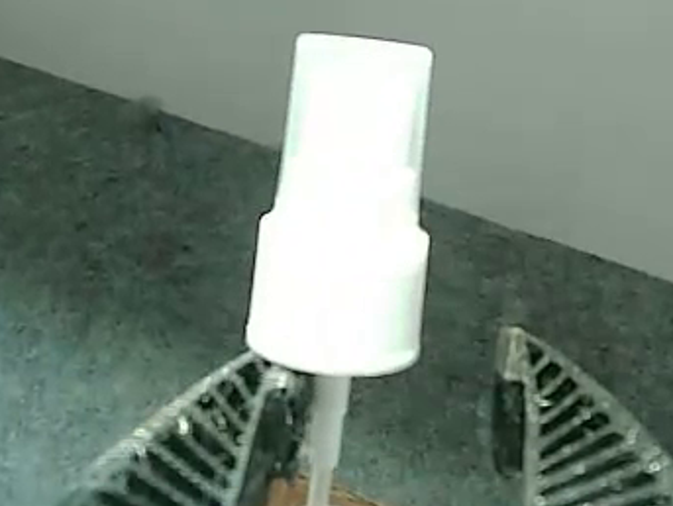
Distance of the spot at (50, 140) from the lens? Give it in cm.
Around 33.8 centimeters.
The spot at (216, 77) and the spot at (50, 140): distance? Give it in cm.
It comes to 6.7 centimeters.
what depth is the spot at (34, 208) at
Give it in cm.
Depth: 31.4 centimeters.
Estimate how far from the lens the spot at (216, 77) is. Give it in cm.
33.1 centimeters or so.
How far does the spot at (244, 110) lie from the point of view of this shot? Give it in cm.
33.8 centimeters, roughly.
Less than 50 centimeters between the lens and the spot at (436, 304)? Reply YES or NO.
YES
distance camera the spot at (48, 97)
Give it in cm.
That's 35.3 centimeters.
Find the distance between the spot at (548, 373) and the camera. Give it in cm.
11.8 centimeters from the camera.
